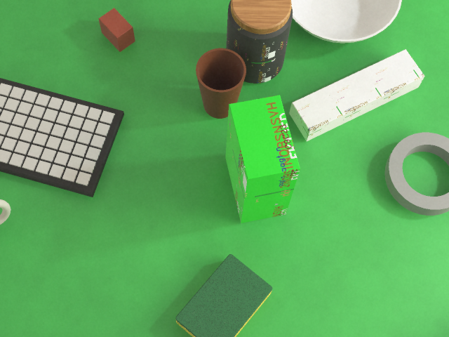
<question>What's the as-the-crow-flies distance from the sponge at pixel (224, 301) to the cup at pixel (220, 76)? No need to be exact.</question>
<answer>312 mm</answer>
<question>What's the distance from my viewpoint to the box at pixel (260, 158)? No need to be exact.</question>
<answer>834 mm</answer>
<question>Does the sponge at pixel (224, 301) appear deeper in the image than the spot at pixel (335, 24)? Answer yes or no.</question>
<answer>No</answer>
<question>Using depth, how far is the box at pixel (260, 158) from the spot at pixel (64, 227)? No need to be exact.</question>
<answer>300 mm</answer>
<question>What is the distance between the camera and the cup at pixel (220, 76)? No need to be exact.</question>
<answer>1016 mm</answer>
<question>I'd like the distance from the camera to the spot at pixel (385, 169). No need to be exact.</question>
<answer>1006 mm</answer>
